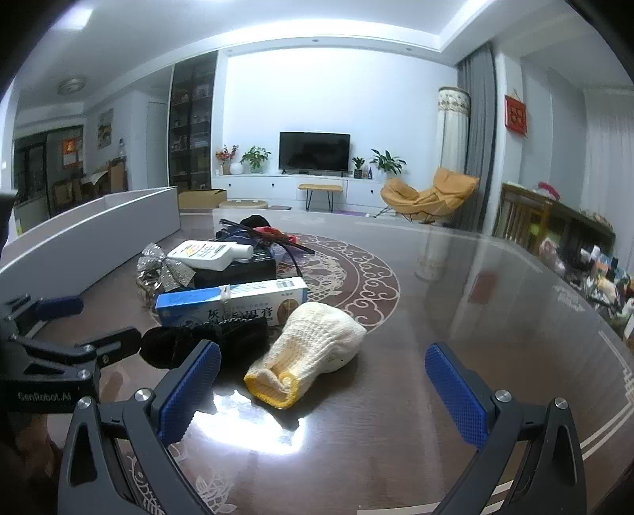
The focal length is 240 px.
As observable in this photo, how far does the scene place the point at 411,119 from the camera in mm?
2443

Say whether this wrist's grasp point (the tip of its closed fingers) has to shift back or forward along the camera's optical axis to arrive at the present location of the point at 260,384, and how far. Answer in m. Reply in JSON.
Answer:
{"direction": "forward", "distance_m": 0.027}

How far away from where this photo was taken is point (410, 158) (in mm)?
2667

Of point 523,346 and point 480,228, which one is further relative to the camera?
point 480,228

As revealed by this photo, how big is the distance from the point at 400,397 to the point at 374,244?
1.237 feet

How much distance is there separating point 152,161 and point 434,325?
183.00 inches

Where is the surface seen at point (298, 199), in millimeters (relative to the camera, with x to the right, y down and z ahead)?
(-288, -898, 2967)

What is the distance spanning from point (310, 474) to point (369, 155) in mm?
3120

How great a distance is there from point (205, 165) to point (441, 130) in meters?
3.153

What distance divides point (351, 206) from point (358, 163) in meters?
0.575

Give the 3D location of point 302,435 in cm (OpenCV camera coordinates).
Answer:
(-1.3, 11.5, 14.1)

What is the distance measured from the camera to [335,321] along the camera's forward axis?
18.5 centimetres

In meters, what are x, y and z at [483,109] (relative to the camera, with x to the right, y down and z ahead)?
(1.759, -1.745, 1.754)

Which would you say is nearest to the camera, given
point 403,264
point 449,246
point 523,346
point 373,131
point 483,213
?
point 523,346

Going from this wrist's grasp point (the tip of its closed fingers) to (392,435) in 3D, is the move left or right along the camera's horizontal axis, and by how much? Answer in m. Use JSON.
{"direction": "right", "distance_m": 0.051}

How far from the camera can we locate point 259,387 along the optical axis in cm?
15.6

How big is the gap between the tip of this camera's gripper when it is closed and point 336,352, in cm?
5.4

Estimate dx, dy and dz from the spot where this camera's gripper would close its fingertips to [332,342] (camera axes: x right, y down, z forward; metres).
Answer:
(0.007, 0.017, 0.045)

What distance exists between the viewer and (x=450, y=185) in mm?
2053

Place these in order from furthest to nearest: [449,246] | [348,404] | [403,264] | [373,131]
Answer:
1. [373,131]
2. [449,246]
3. [403,264]
4. [348,404]

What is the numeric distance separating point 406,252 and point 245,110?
10.733 ft

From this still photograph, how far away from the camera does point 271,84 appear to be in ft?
8.047

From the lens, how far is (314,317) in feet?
0.610

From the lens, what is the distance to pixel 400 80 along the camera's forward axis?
223.1 cm

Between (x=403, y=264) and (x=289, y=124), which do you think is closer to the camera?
(x=403, y=264)

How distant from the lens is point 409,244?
519 mm

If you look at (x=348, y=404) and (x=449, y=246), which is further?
(x=449, y=246)
